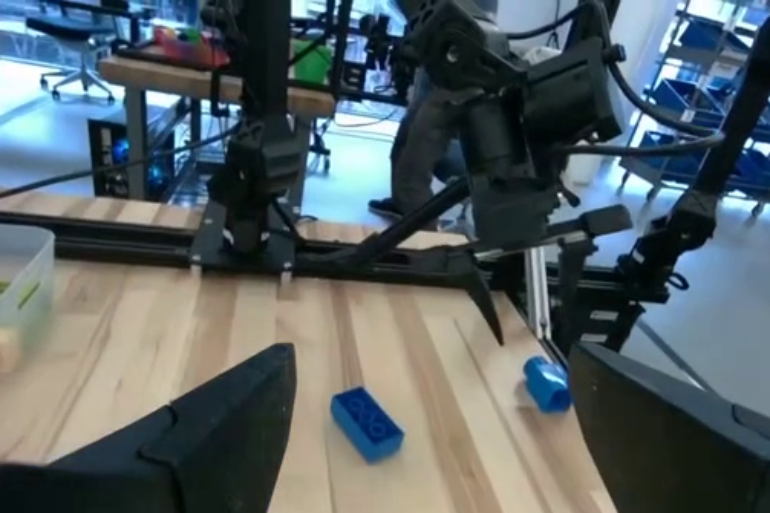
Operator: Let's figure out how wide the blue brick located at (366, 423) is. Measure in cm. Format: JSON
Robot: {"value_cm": 3.4}
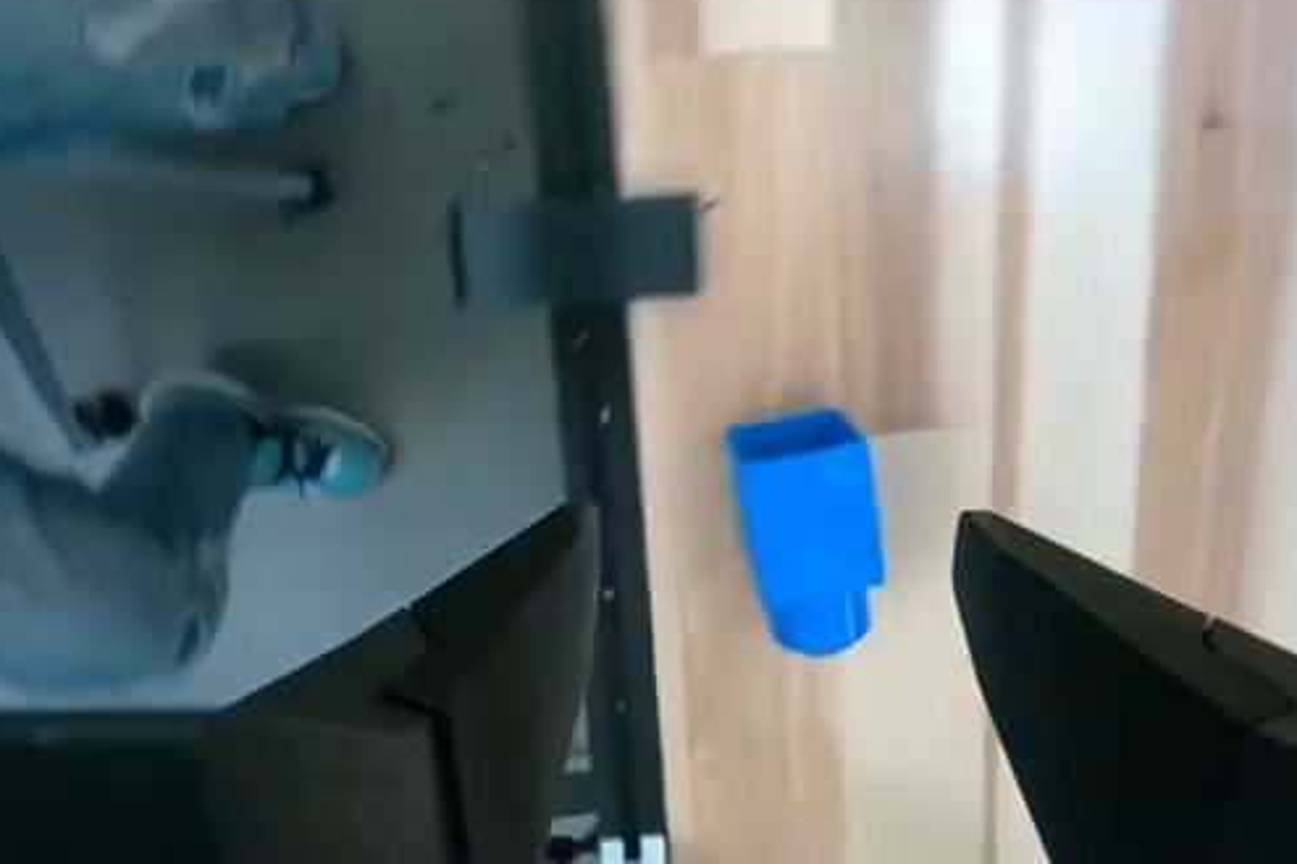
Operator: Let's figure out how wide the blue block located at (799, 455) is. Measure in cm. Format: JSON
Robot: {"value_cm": 3.2}
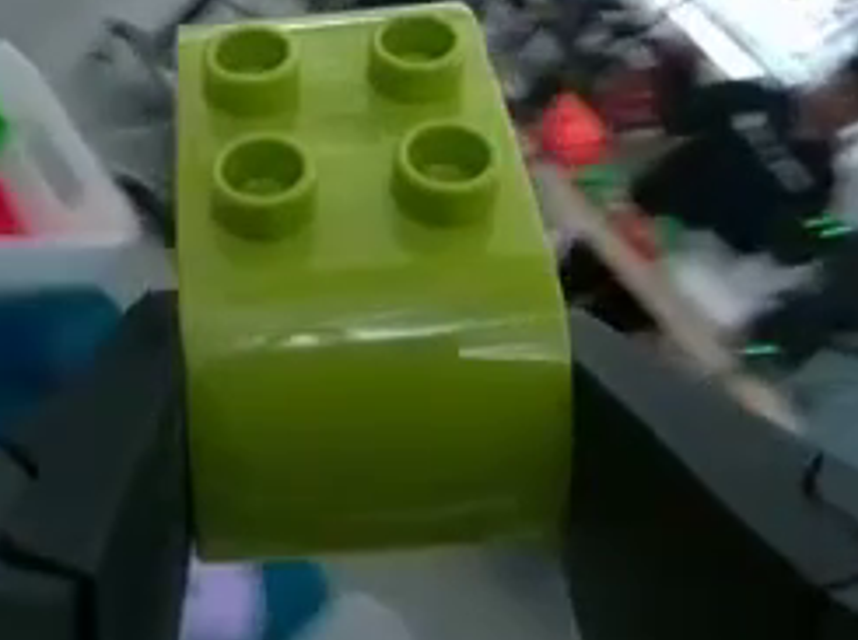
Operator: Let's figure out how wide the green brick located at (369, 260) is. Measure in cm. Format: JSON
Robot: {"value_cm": 3.1}
